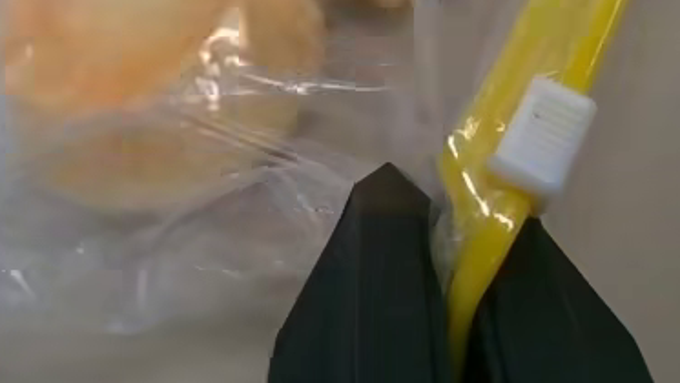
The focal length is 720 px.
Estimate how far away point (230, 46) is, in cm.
14.1
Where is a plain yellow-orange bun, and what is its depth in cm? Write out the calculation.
Location: (150, 33)
Edges: (7, 98), (314, 4)
Apparent span = sqrt((314 - 7)**2 + (98 - 4)**2) = 321 px
Real span ~ 6.4 cm
Depth = focal length * real span / apparent span = 720 * 6.4 / 321 = 14.4 cm
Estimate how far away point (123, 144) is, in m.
0.136
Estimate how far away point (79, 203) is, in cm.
14.4
